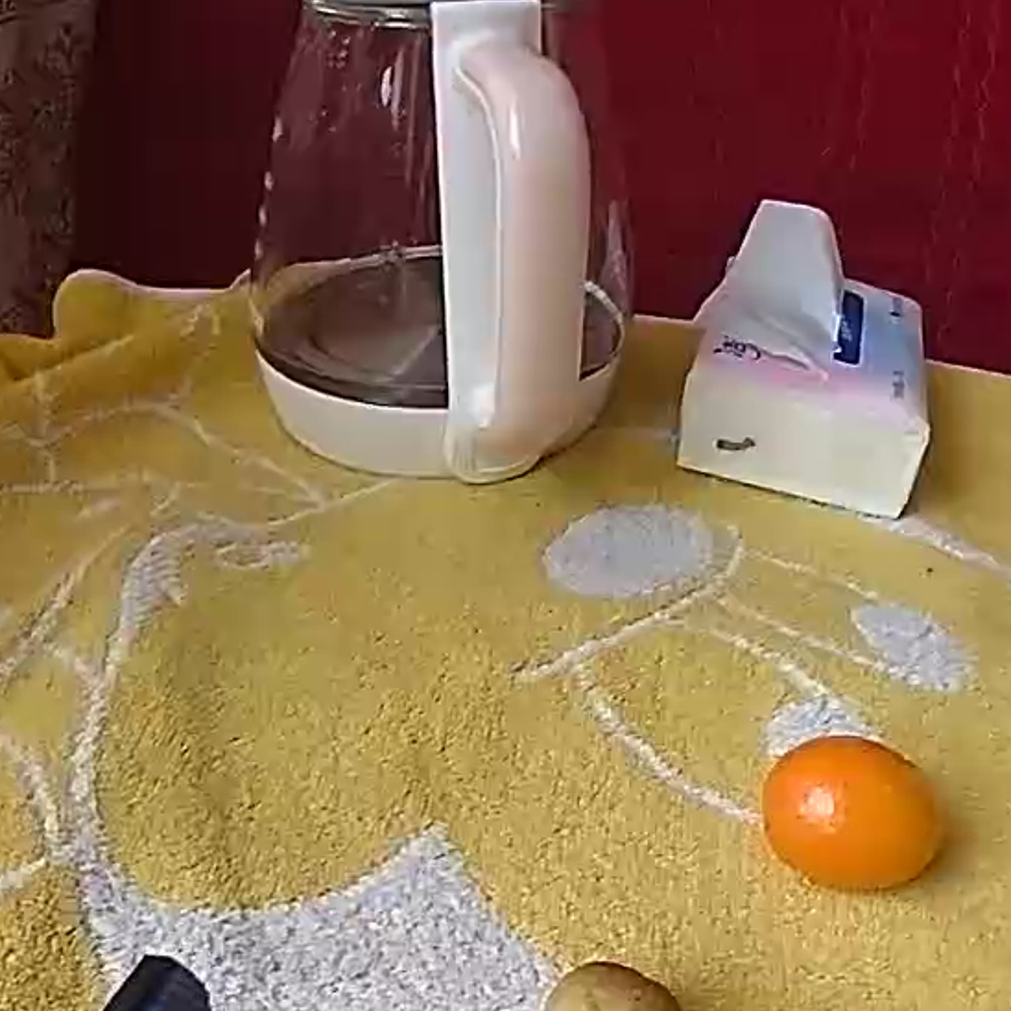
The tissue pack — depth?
Roughly 41.1 centimeters

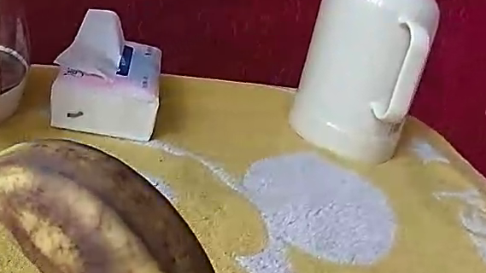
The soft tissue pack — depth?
Roughly 43.6 centimeters

